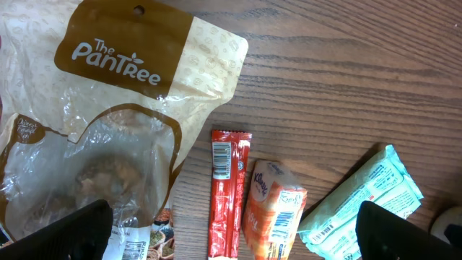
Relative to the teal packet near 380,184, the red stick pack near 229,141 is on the left in the image.
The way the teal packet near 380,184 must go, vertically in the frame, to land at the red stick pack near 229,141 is up.
